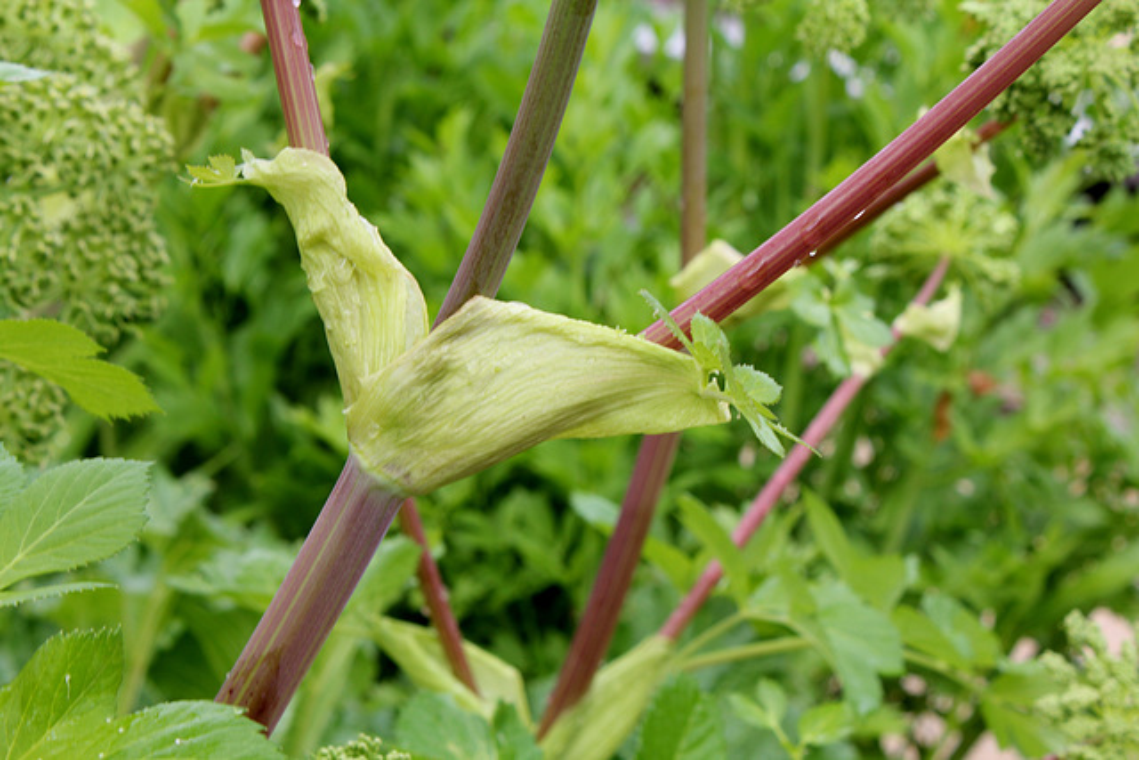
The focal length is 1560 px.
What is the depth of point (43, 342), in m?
0.498
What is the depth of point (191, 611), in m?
0.805
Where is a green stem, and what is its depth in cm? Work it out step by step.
Position in the image: (746, 652)
Opposite edges: (680, 666), (808, 641)
Size in the image = √((808 − 680)² + (666 − 641)²) = 130 px
Real size ≈ 6.0 cm
Distance from the camera = focal length × real size ÷ size in the image = 1560 × 6.0 ÷ 130 = 72.0 cm
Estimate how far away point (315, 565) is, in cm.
49.0
